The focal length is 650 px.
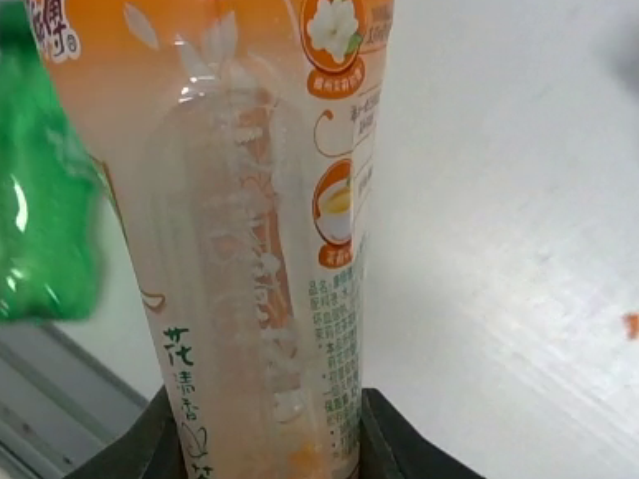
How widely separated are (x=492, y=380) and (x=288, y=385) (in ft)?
0.736

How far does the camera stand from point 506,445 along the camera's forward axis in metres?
0.291

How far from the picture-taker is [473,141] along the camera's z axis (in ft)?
1.001

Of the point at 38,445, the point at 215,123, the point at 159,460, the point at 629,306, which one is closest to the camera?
the point at 215,123

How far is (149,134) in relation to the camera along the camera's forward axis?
7.6cm

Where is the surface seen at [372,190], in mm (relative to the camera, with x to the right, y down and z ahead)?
(24, -22, 311)

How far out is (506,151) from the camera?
302mm

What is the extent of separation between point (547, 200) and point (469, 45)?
79mm

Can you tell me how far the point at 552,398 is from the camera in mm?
289

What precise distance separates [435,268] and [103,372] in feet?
0.577

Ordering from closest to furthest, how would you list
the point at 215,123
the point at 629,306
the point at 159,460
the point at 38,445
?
1. the point at 215,123
2. the point at 159,460
3. the point at 629,306
4. the point at 38,445

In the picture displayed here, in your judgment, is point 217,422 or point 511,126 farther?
point 511,126

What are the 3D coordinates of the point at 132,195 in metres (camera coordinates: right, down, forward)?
(-0.023, -0.005, 0.079)

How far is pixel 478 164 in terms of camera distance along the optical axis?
0.304 meters

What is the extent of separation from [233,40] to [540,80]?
10.18 inches

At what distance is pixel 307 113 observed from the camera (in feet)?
0.252

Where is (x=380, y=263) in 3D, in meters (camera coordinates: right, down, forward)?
(0.028, 0.012, 0.307)

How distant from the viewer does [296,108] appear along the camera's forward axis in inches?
2.99

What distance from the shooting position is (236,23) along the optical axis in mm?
72

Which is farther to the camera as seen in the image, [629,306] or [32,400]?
[32,400]

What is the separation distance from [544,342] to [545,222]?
0.176ft

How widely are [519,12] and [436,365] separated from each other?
16.4cm

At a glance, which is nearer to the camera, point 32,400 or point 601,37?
point 601,37
